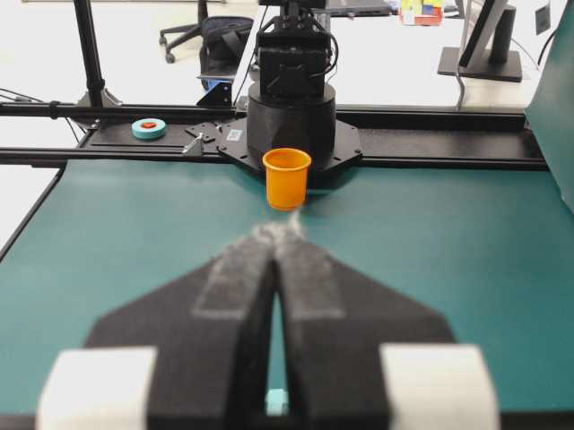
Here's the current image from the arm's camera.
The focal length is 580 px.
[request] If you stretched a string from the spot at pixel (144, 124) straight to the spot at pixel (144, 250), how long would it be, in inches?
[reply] 13.4
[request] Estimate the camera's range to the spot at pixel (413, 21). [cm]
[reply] 177.2
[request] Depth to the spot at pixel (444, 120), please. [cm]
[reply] 94.1
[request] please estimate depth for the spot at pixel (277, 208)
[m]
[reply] 0.722
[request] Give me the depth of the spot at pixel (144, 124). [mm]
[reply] 912
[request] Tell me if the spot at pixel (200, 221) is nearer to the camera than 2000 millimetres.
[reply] yes
